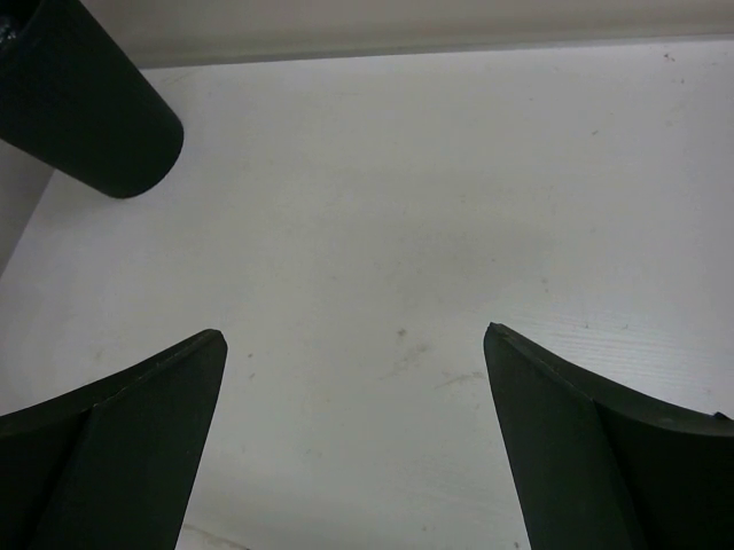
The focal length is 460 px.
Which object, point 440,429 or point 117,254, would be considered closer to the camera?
point 440,429

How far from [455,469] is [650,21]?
602mm

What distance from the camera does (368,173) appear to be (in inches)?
24.76

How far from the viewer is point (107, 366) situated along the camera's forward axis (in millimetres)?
644

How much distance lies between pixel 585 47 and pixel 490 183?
238mm

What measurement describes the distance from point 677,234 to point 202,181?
650 mm

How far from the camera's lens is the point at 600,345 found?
469 millimetres

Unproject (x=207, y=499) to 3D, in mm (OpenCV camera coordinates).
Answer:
(-192, 261, 531)

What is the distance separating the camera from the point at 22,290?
2.461ft

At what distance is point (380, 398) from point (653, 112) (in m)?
0.47

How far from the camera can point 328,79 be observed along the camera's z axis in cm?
71.6

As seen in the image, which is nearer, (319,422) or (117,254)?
(319,422)

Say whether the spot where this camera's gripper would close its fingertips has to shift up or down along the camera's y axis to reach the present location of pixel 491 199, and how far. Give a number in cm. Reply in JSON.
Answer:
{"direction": "up", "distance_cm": 11.6}

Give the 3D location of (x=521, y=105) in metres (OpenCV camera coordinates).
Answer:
(0.202, -0.229, 0.598)

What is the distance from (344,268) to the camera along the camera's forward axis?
1.925ft

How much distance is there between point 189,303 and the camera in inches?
25.21

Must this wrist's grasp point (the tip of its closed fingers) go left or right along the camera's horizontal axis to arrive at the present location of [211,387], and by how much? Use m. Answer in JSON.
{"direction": "left", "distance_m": 0.044}

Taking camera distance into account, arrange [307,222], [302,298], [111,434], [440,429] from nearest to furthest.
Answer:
[111,434]
[440,429]
[302,298]
[307,222]

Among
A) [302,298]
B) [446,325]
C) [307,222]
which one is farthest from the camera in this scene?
[307,222]

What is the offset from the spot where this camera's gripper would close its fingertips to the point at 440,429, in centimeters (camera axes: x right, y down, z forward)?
(8.2, 14.3, 33.6)

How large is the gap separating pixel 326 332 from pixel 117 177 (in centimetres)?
42.9

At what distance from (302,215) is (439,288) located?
22.5cm

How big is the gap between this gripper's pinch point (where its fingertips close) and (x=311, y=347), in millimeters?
423

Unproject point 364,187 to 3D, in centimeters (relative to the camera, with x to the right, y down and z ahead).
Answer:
(-0.7, -12.5, 62.3)

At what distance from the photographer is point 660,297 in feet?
1.54

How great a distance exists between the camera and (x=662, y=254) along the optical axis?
482 mm

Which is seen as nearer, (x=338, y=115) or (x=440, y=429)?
(x=440, y=429)
